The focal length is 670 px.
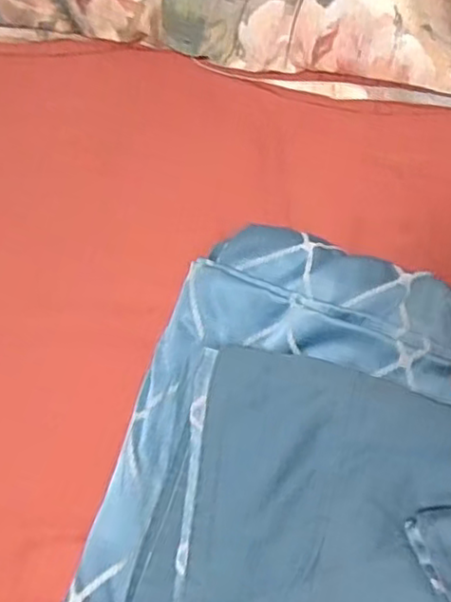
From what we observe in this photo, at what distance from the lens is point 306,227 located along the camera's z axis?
66.3cm

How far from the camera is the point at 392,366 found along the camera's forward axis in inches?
20.70

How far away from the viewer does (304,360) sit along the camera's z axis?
1.748ft

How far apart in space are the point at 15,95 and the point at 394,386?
1.649 feet

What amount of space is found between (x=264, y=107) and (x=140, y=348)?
0.286 meters

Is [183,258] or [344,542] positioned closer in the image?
[344,542]

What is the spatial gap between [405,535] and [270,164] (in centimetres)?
37.3

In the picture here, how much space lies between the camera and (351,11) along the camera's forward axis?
0.654 m

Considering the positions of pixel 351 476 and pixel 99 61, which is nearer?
pixel 351 476

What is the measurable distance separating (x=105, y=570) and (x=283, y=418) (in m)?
0.171

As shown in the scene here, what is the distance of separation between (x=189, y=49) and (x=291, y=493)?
0.480 metres

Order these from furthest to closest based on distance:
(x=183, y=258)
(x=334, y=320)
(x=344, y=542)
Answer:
(x=183, y=258) → (x=334, y=320) → (x=344, y=542)

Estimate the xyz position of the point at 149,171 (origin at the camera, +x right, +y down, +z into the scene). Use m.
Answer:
(-0.077, -0.137, 0.693)

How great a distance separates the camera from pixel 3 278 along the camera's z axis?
660mm

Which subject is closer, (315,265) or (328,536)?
(328,536)

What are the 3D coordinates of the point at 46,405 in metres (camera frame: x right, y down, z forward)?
(-0.157, 0.088, 0.641)

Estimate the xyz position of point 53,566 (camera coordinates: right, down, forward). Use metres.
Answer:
(-0.137, 0.212, 0.611)

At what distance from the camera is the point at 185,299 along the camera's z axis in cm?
58.1

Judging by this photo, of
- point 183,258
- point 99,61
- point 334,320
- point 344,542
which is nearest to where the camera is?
point 344,542

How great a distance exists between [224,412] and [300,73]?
15.11 inches

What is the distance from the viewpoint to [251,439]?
0.529 m

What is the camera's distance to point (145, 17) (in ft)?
2.324

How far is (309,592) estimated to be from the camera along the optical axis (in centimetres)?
48.5
